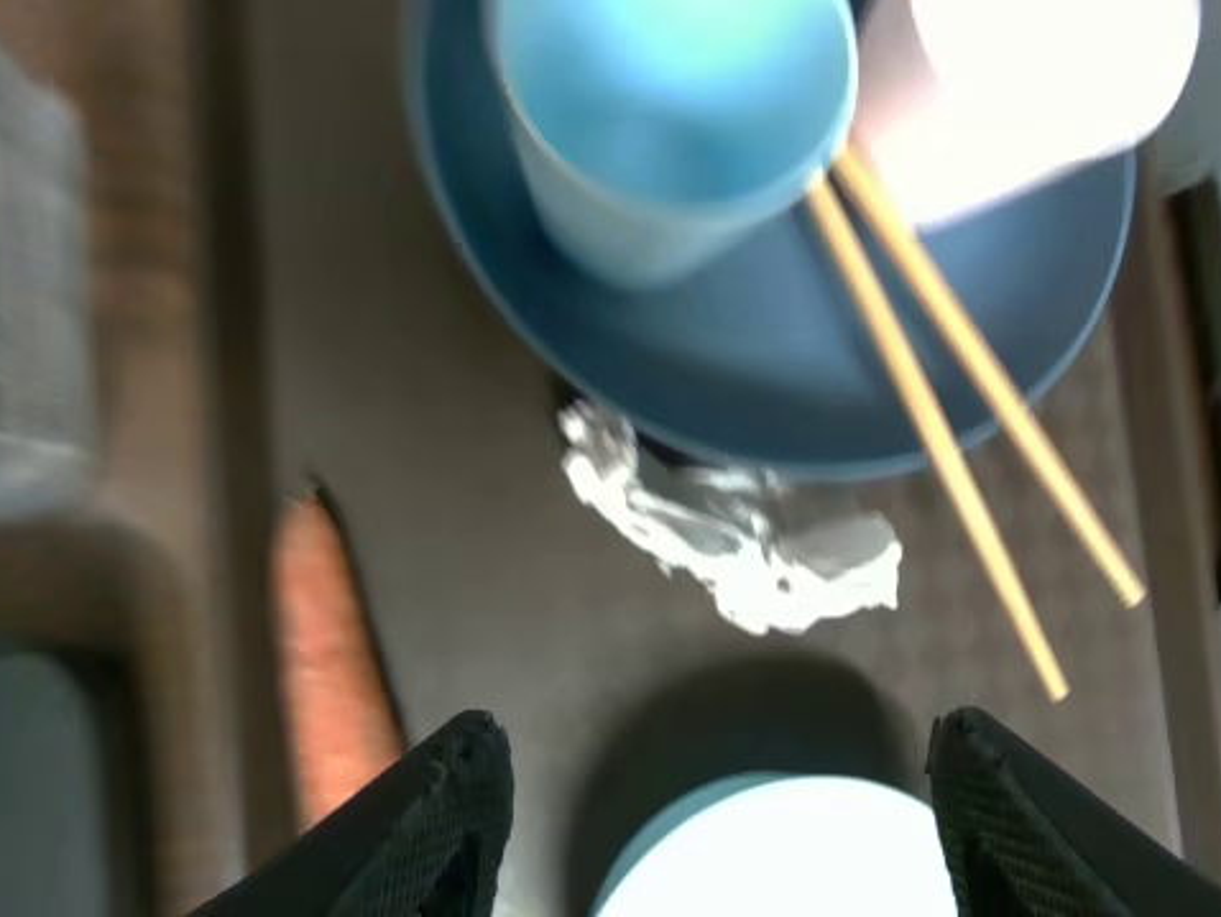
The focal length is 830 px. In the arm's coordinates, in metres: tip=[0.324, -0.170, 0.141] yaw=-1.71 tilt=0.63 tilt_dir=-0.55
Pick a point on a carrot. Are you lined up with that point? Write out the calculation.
Carrot: pixel (330, 647)
Going straight down, the gripper lands at: (565, 633)
Error right in the image ≈ -0.058 m
Error up in the image ≈ -0.001 m
Image right, in the arm's axes = (cos(yaw), sin(yaw)) = (cos(-1.71), sin(-1.71)) = (-0.139, -0.990)
Image up, in the arm's axes = (-sin(yaw), cos(yaw)) = (0.990, -0.139)
Move = error right · image right + error up · image up = -0.058 · (-0.139, -0.990) + (-0.001) · (0.990, -0.139) = (0.007, 0.058) m
Goal = tip + move = (0.324, -0.170) + (0.007, 0.058) = (0.331, -0.112) m
Distance to move = √(0.007² + 0.058²) = 0.058 m
Lined up (within 0.02 m)? 0.058 ≥ 0.02, so no
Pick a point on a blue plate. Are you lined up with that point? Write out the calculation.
Blue plate: pixel (708, 381)
Going straight down, the gripper lands at: (565, 633)
Error right in the image ≈ 0.038 m
Error up in the image ≈ 0.073 m
Image right, in the arm's axes = (cos(yaw), sin(yaw)) = (cos(-1.71), sin(-1.71)) = (-0.139, -0.990)
Image up, in the arm's axes = (-sin(yaw), cos(yaw)) = (0.990, -0.139)
Move = error right · image right + error up · image up = 0.038 · (-0.139, -0.990) + 0.073 · (0.990, -0.139) = (0.067, -0.048) m
Goal = tip + move = (0.324, -0.170) + (0.067, -0.048) = (0.391, -0.218) m
Distance to move = √(0.067² + (-0.048)²) = 0.082 m
Lined up (within 0.02 m)? 0.082 ≥ 0.02, so no
